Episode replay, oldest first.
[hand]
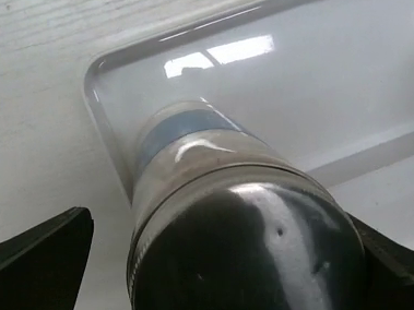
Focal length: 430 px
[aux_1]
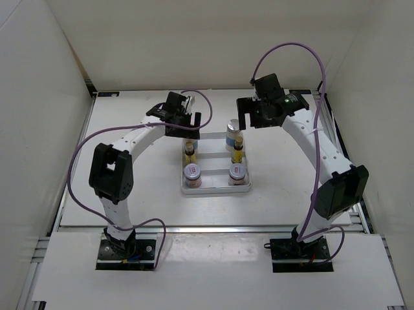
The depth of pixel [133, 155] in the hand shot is 23.7 cm.
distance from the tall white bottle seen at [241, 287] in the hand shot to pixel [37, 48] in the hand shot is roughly 17.7 cm
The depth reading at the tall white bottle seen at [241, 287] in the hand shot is 9.6 cm.
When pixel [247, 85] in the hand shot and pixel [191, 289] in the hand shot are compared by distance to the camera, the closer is pixel [191, 289] in the hand shot.
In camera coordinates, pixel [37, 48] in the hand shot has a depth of 22.1 cm.
